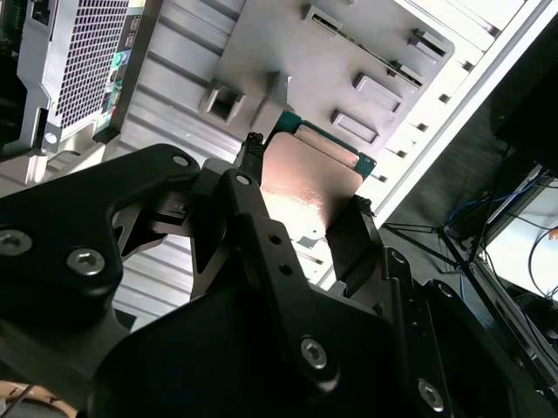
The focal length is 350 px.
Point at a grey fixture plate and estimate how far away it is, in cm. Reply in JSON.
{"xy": [272, 39], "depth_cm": 36.8}
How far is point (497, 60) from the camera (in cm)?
38.1
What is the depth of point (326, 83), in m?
0.388
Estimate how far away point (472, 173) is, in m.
1.344
